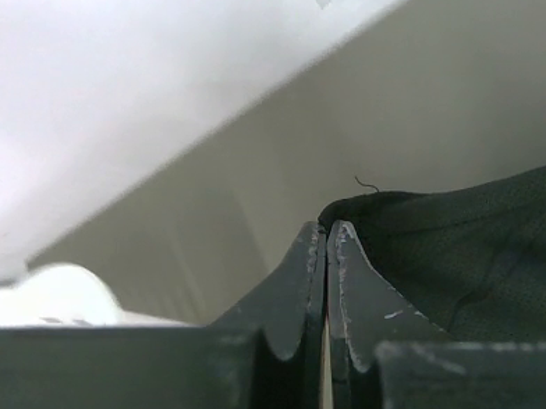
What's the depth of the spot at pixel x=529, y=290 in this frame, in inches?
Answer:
Maybe 8.5in.
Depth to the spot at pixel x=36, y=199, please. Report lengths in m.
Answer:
It's about 0.326m away.
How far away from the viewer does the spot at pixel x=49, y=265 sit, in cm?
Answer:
Maybe 39.5cm.
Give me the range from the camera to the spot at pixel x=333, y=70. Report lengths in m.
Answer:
The depth is 0.273m.
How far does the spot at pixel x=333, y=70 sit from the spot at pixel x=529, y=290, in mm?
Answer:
I get 140mm.
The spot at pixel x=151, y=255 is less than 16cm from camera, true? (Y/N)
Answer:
N
